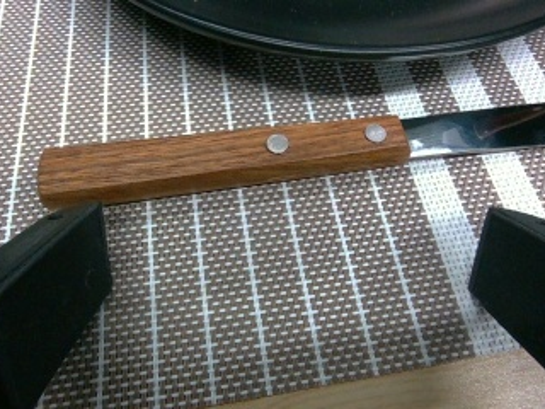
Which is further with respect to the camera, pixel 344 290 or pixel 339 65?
pixel 339 65

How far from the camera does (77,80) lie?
0.391ft

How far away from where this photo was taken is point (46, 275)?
6.1cm

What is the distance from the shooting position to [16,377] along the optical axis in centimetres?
5.5

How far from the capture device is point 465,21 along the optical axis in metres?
0.110

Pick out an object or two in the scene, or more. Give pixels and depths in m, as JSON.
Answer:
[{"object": "wooden-handled steel knife", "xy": [227, 159], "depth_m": 0.096}]

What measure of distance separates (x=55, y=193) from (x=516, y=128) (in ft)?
0.435

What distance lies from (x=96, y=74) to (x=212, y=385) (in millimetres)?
103

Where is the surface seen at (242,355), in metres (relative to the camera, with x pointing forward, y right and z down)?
(0.088, -0.007, 0.036)

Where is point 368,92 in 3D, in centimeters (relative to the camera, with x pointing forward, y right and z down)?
(12.2, 3.1, -3.6)

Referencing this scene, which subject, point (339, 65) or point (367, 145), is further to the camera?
point (339, 65)

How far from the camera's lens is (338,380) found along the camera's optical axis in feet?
0.287

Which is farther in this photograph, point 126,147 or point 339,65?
point 339,65

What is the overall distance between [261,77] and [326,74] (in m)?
0.022

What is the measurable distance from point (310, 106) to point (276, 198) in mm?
34

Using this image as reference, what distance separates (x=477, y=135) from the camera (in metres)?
0.113

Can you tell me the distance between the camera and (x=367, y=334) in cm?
9.2

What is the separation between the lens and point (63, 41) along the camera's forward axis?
125 millimetres
